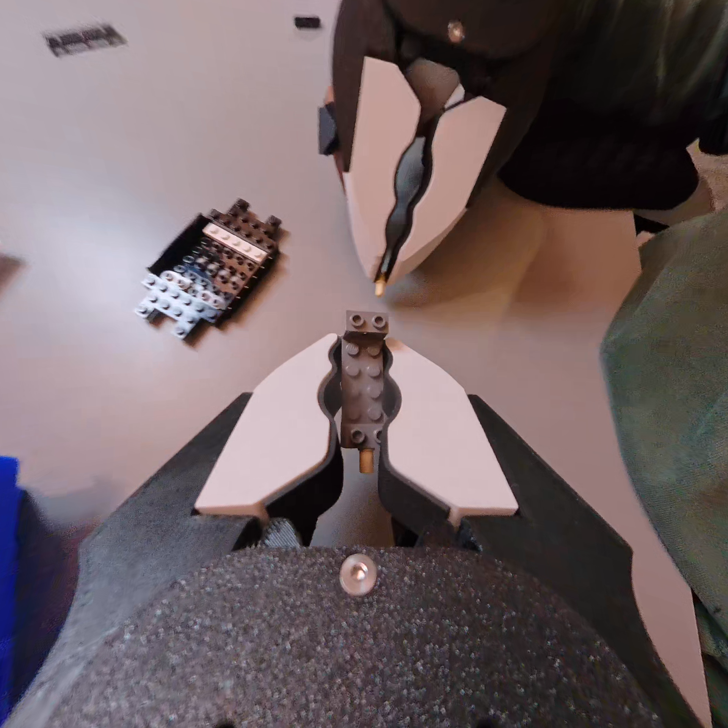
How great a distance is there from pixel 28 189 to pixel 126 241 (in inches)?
2.81

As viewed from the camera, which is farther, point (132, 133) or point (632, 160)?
point (632, 160)

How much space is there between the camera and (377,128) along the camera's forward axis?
134mm

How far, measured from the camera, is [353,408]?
4.26 inches

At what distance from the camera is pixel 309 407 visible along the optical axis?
87 millimetres

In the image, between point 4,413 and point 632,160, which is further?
point 632,160

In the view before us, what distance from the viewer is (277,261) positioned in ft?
0.640

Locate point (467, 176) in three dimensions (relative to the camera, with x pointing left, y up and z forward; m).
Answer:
(-0.049, 0.089, 0.146)

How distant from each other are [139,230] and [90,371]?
9.1 centimetres

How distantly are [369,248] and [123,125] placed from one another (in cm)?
20.7

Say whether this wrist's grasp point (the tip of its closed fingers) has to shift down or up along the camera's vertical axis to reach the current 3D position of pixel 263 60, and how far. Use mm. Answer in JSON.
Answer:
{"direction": "up", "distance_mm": 240}

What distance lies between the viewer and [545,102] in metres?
0.235

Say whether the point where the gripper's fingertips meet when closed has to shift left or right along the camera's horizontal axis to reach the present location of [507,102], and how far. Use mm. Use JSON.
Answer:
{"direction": "right", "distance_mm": 63}

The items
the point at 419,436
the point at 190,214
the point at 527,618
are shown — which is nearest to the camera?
the point at 527,618

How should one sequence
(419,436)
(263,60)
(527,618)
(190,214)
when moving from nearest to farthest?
1. (527,618)
2. (419,436)
3. (190,214)
4. (263,60)

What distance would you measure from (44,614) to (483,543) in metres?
0.187

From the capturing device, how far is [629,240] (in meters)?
0.235

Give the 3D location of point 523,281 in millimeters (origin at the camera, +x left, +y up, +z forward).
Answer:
(-111, 57, 212)

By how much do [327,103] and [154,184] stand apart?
5.10 inches

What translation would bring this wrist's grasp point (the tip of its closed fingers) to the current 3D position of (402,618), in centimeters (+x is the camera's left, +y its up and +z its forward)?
(-0.7, -4.6, -9.9)

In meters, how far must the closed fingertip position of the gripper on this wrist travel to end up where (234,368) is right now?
0.077

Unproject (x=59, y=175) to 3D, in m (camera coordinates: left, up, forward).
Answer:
(0.194, 0.120, 0.195)

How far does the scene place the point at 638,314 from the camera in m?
0.180

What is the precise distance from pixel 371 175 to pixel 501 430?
0.416 ft

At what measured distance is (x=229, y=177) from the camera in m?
0.210

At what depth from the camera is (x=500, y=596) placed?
4.7 cm

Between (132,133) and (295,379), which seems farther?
(132,133)
